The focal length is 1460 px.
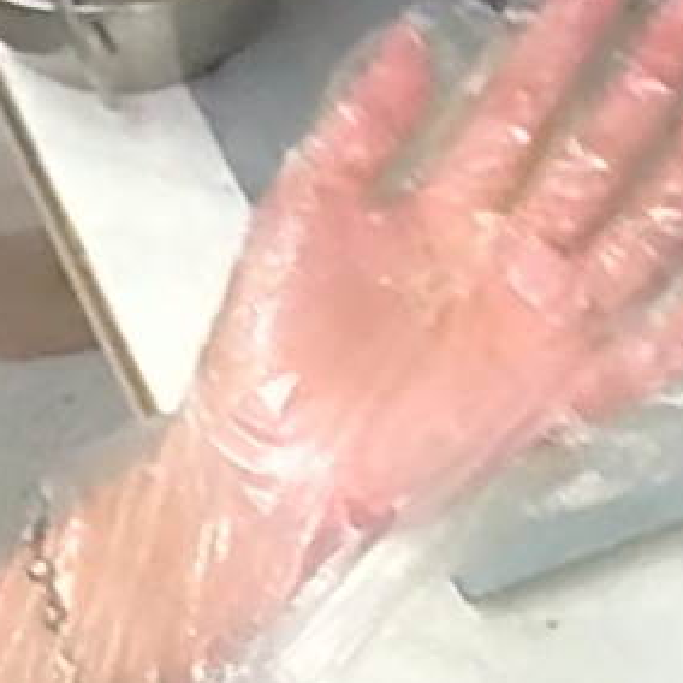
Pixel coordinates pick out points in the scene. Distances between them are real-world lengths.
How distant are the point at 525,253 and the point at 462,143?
0.108 feet

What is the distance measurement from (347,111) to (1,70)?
53.3cm

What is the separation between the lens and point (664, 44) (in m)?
0.331

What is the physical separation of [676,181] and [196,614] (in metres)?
0.142

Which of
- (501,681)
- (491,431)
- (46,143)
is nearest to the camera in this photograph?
(491,431)

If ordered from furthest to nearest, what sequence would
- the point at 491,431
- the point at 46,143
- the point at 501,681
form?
the point at 46,143
the point at 501,681
the point at 491,431

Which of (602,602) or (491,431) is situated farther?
(602,602)

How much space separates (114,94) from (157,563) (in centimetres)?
54.4

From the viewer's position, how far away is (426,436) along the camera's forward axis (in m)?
0.315

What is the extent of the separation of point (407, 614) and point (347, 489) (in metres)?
0.349

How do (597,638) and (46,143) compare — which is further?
(46,143)

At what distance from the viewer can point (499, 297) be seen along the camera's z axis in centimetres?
33.8

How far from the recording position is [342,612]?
311 millimetres

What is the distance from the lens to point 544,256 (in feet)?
1.124

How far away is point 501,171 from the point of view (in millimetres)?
355

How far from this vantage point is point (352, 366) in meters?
0.329

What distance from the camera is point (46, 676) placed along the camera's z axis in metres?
0.305

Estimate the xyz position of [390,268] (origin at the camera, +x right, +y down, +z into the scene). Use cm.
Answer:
(1.1, -1.7, 34.1)

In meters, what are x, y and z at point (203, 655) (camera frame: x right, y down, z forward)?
(-0.029, 0.066, 0.301)

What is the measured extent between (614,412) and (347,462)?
2.39 inches

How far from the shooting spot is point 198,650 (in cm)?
30.1

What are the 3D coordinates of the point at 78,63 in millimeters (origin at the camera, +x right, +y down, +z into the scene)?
(-145, -153, 806)
